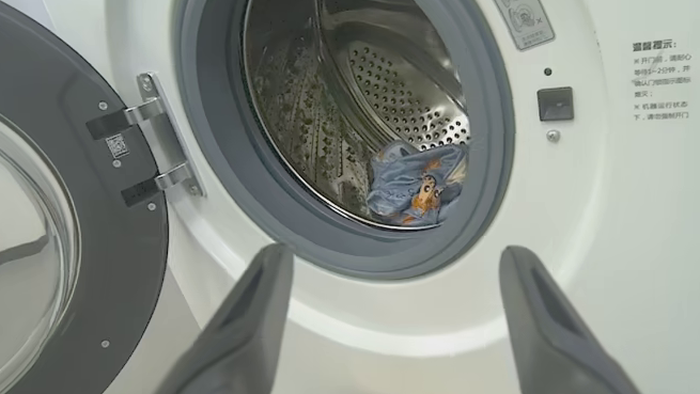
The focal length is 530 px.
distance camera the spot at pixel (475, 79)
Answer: 0.361 meters.
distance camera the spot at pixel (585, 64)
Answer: 0.319 meters.
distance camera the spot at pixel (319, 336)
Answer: 0.578 meters.
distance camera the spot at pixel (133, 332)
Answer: 0.564 meters.
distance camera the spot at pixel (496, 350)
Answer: 0.446 meters.
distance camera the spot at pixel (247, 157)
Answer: 0.583 meters.
